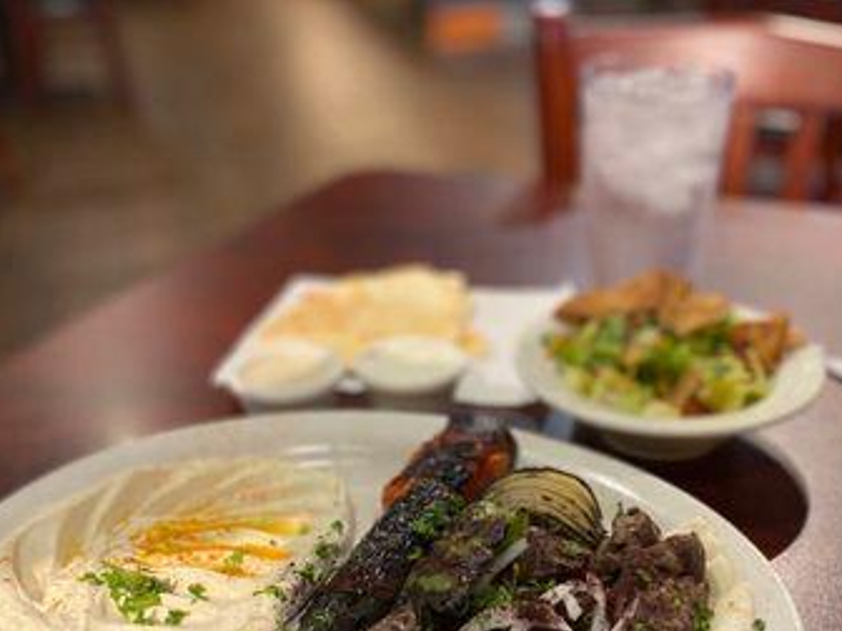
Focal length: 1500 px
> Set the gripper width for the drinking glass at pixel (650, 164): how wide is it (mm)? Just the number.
79
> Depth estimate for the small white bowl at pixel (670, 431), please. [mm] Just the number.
685
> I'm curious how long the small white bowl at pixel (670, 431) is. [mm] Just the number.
131
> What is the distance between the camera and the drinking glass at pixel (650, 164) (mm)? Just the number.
863
